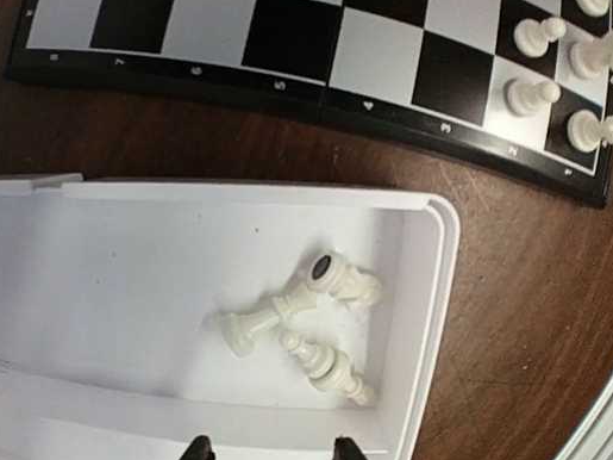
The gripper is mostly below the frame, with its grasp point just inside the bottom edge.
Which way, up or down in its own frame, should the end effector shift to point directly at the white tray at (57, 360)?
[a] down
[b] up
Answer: a
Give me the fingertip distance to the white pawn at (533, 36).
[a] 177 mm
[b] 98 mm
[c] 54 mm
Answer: a
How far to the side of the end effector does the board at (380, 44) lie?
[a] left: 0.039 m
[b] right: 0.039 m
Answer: b
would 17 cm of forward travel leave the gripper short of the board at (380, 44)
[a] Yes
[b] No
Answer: b
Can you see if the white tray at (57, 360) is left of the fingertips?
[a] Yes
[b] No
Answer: a
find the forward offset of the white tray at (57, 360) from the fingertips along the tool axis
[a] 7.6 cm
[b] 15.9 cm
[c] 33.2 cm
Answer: a
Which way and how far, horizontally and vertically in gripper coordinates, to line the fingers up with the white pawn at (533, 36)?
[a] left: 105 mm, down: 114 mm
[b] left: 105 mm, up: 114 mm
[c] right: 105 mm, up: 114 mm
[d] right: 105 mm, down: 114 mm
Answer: c
